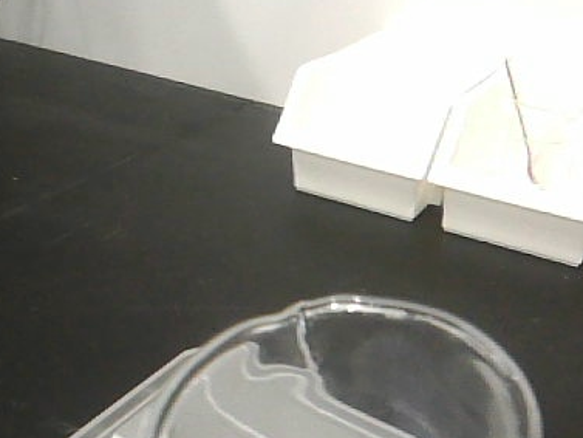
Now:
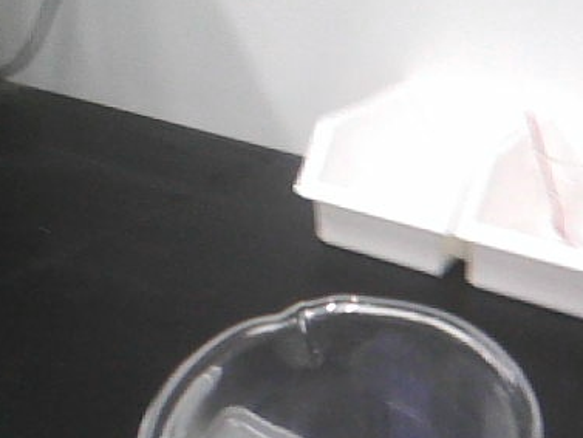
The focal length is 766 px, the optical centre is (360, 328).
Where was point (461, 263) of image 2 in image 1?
[435, 209]
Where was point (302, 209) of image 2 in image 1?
[275, 157]
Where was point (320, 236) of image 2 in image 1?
[294, 183]
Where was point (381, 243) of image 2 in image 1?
[355, 190]
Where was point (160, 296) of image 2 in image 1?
[135, 243]
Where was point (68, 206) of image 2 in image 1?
[39, 156]
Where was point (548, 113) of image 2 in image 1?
[519, 59]
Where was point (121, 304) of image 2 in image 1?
[96, 251]
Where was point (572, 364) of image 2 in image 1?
[542, 304]
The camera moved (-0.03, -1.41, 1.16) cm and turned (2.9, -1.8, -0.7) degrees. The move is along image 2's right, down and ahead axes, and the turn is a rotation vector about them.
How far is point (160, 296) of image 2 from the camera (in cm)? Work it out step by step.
Same point in image 1: (135, 243)
Lens distortion: small
Without the rotation = (135, 243) rotated by (-2.9, 1.8, 0.7) degrees = (163, 280)
Shift in y = 280 - 296 = -16 px
Pixels from centre = 280 - 328 = -48 px
Depth = (focal length × move down - pixels from centre × move ahead) / shift = (766 × (-1.41) - (-48) × 1.16) / (-16) = (-1080.06 - (-55.68)) / (-16) = -1024.38 / (-16) = 64.0 cm
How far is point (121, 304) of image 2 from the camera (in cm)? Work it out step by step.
Same point in image 1: (96, 251)
Lens distortion: small
Without the rotation = (96, 251) rotated by (-2.9, 1.8, 0.7) degrees = (124, 288)
Shift in y = 288 - 304 = -16 px
Pixels from centre = 288 - 328 = -40 px
Depth = (focal length × move down - pixels from centre × move ahead) / shift = (766 × (-1.41) - (-40) × 1.16) / (-16) = (-1080.06 - (-46.4)) / (-16) = -1033.66 / (-16) = 64.6 cm
